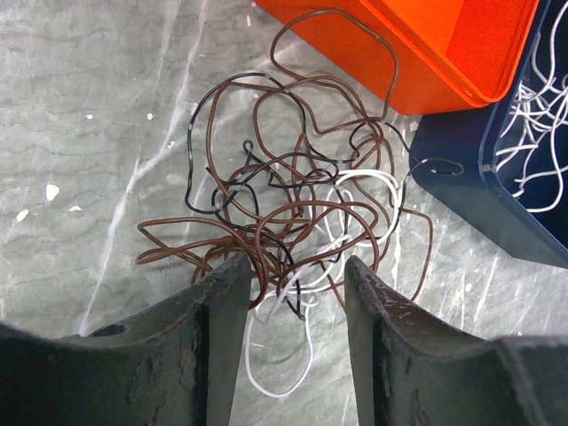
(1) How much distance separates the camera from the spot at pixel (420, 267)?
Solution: 26.7 cm
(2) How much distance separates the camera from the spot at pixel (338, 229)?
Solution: 22.7 cm
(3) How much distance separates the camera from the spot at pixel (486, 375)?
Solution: 3.2 cm
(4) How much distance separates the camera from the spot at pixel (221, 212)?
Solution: 19.1 cm
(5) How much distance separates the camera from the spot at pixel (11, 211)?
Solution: 15.0 cm
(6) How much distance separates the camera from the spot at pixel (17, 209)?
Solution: 15.1 cm
